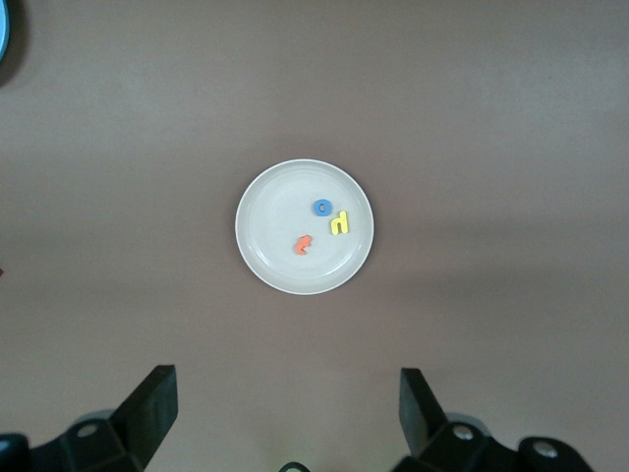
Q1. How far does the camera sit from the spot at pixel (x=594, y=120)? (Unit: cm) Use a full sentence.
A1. From the lens, the spot at pixel (x=594, y=120) is about 53.2 cm away.

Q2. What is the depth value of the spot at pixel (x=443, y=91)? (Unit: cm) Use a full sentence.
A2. The depth of the spot at pixel (x=443, y=91) is 52.6 cm.

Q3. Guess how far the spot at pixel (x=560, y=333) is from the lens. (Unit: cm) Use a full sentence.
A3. The spot at pixel (x=560, y=333) sits 60.6 cm from the camera.

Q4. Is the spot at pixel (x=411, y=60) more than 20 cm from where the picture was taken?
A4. Yes.

